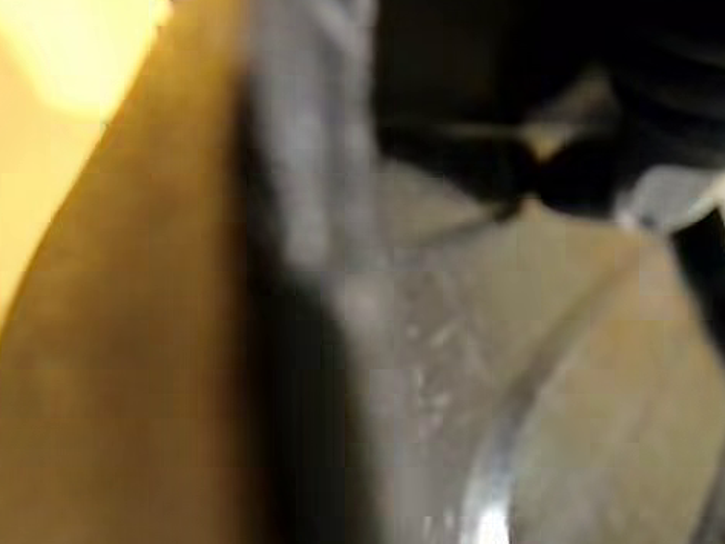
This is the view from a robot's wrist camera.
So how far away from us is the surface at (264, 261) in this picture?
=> Around 1.7 in.
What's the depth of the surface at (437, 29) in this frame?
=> Around 2.3 in.
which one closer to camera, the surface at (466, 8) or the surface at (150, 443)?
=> The surface at (150, 443).
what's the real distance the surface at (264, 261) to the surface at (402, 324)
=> Around 1.3 in.
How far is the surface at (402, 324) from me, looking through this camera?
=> Around 2.8 in.
